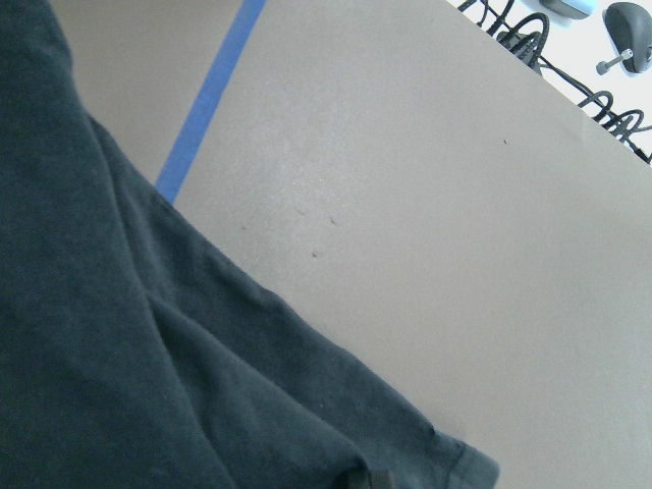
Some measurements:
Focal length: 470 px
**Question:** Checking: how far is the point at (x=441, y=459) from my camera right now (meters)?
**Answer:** about 0.23 meters

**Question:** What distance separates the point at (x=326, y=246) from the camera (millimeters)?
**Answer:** about 234 millimeters

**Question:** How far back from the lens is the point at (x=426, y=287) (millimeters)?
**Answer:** about 260 millimeters

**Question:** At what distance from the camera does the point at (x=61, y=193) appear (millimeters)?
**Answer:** about 158 millimeters

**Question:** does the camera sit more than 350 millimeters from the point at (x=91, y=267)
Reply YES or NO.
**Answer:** NO

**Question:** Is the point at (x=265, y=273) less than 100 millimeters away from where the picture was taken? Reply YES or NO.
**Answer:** NO

